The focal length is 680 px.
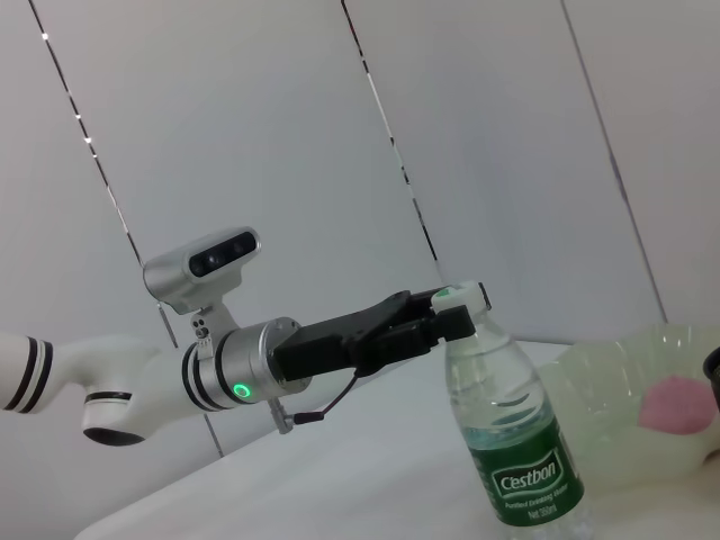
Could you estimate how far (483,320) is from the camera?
42.9 cm

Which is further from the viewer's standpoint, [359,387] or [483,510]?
[359,387]

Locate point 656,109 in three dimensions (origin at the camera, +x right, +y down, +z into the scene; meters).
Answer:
(0.252, -0.141, 0.601)

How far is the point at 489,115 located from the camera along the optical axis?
2.629 feet

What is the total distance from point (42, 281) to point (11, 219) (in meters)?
0.082

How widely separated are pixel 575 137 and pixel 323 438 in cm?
45.5

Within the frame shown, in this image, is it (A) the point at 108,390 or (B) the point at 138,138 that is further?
(B) the point at 138,138

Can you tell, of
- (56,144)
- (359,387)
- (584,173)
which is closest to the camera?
(584,173)

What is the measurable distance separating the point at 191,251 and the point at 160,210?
0.428 meters

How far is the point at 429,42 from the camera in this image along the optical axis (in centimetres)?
84.5

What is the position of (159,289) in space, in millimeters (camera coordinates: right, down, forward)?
(-153, 13, 503)

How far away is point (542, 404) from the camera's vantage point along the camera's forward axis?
0.427m

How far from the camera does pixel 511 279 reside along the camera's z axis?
90.0 centimetres

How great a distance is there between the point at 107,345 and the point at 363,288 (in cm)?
49.8

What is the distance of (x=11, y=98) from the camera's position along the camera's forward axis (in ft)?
2.730

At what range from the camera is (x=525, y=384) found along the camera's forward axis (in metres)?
0.426

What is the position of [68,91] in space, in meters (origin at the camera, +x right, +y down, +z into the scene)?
(-0.372, -0.224, 0.855)

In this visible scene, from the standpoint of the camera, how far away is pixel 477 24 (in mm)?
756

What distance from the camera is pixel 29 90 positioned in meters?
0.839

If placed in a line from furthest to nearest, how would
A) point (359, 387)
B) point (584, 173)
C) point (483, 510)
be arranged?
point (359, 387), point (584, 173), point (483, 510)

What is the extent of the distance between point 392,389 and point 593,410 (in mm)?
367

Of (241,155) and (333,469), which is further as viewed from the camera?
(241,155)

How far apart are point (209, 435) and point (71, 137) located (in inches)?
16.73
